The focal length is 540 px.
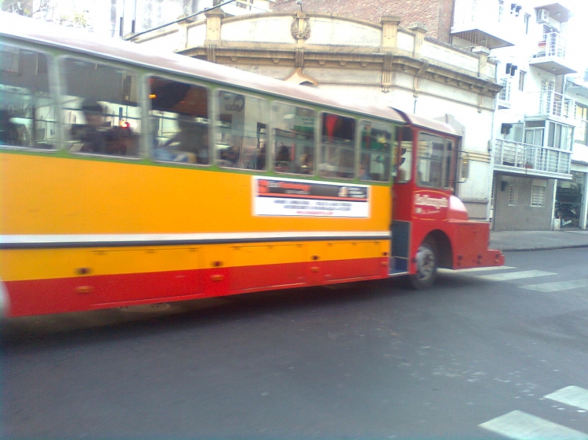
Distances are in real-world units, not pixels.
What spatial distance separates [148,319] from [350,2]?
23998 millimetres

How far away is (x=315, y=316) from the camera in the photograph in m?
7.27

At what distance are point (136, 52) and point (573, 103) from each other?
108ft

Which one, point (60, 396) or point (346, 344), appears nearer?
point (60, 396)

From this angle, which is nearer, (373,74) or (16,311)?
(16,311)

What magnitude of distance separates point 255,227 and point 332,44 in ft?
43.0

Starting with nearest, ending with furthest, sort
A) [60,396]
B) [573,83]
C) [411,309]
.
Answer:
[60,396]
[411,309]
[573,83]

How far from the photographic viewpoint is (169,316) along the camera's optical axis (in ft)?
22.6

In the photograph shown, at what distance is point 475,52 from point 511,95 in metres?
6.53

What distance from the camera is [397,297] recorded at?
8.94 metres

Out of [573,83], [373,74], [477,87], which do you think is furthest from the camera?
[573,83]

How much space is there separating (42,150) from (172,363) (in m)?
2.34

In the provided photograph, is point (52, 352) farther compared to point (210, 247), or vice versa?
point (210, 247)

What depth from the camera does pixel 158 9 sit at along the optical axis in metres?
29.5

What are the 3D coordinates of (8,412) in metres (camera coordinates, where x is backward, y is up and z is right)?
(-3.81, -1.35, -2.00)

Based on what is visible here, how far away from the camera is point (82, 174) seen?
17.6 feet

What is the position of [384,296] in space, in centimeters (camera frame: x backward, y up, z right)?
(-899, -126, 150)

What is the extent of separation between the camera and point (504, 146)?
25.7 meters

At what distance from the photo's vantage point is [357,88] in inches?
733

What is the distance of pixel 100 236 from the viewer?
5531mm

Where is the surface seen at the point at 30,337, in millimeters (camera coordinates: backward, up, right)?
(-5723, -1234, -2777)

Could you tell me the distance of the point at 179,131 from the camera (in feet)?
20.1

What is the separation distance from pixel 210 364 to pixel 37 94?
302 centimetres
